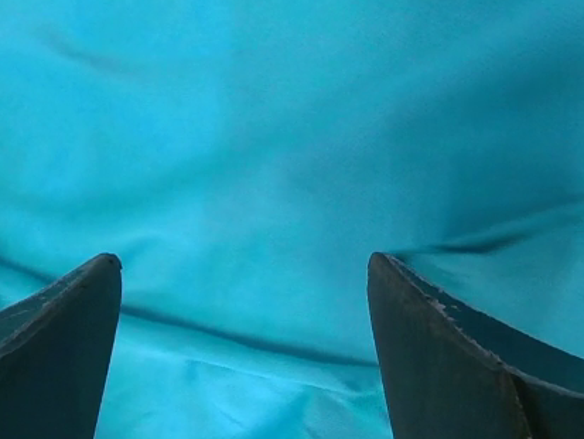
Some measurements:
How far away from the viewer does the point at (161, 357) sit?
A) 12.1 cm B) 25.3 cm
B

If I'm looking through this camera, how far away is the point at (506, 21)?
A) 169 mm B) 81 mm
A

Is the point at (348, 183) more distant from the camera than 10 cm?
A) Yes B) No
A

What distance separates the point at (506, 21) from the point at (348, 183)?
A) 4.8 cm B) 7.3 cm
B

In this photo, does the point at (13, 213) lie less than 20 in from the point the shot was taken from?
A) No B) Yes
B

